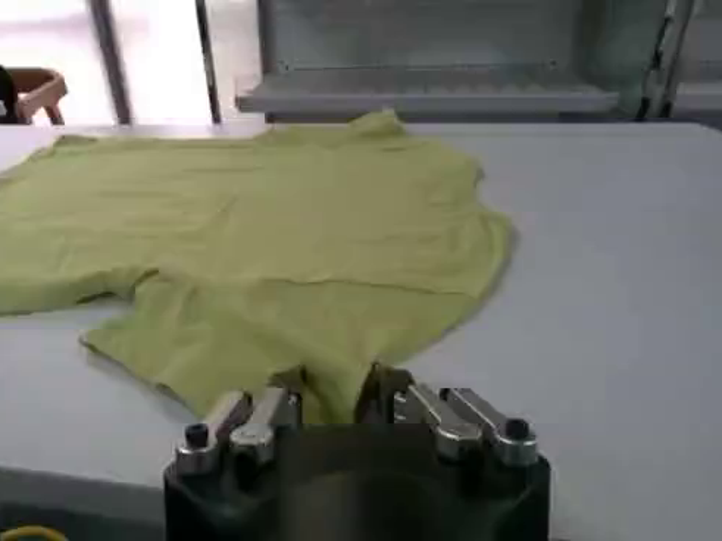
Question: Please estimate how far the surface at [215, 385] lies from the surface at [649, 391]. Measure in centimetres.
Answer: Just about 20.2 cm.

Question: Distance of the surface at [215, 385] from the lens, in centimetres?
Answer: Maybe 22.8 cm.

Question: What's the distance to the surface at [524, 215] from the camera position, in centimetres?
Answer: 40.6 cm.

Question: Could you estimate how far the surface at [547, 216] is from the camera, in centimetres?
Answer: Estimated at 40.2 cm.

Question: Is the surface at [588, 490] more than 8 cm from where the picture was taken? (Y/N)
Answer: Y

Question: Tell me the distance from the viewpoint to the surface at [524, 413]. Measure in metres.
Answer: The camera is 0.218 m from the surface at [524, 413].

